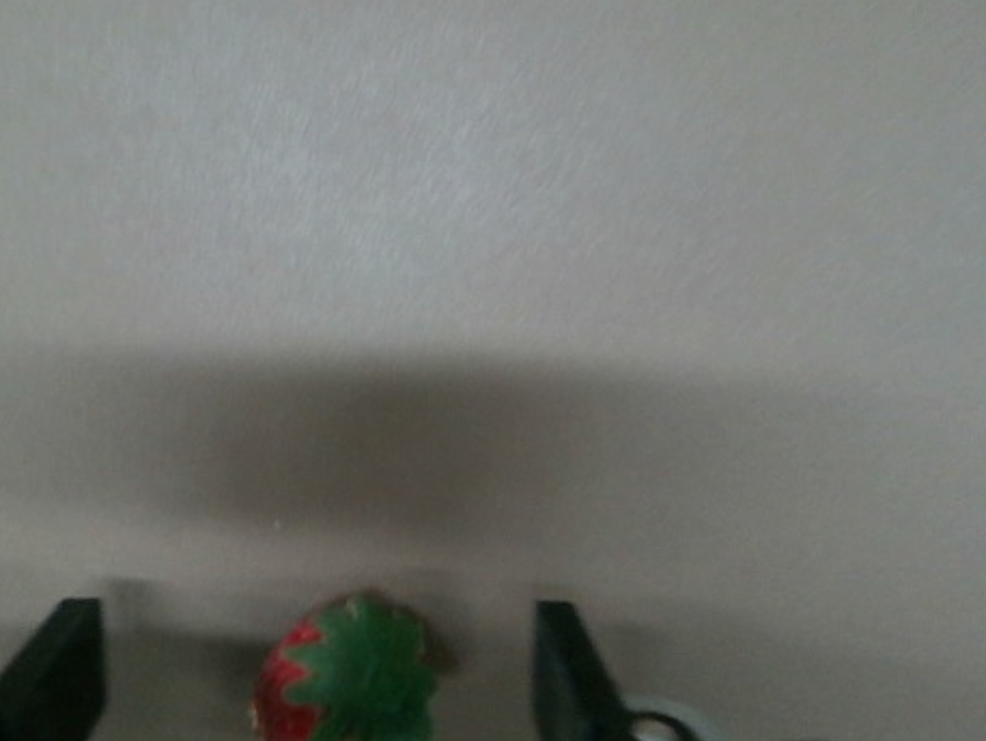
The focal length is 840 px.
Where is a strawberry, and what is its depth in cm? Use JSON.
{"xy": [347, 686], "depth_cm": 14.0}
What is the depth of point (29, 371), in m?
0.163
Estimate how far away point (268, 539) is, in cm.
16.2
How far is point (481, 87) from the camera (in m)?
0.158
